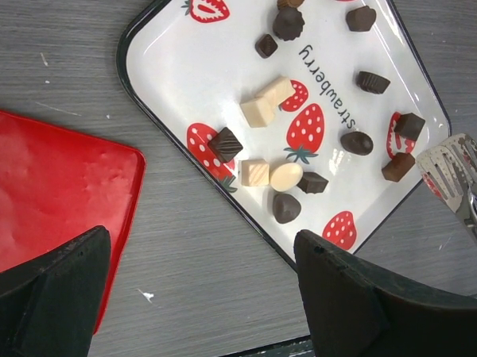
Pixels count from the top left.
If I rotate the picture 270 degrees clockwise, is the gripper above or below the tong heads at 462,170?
Below
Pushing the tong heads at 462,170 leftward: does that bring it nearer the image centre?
Yes
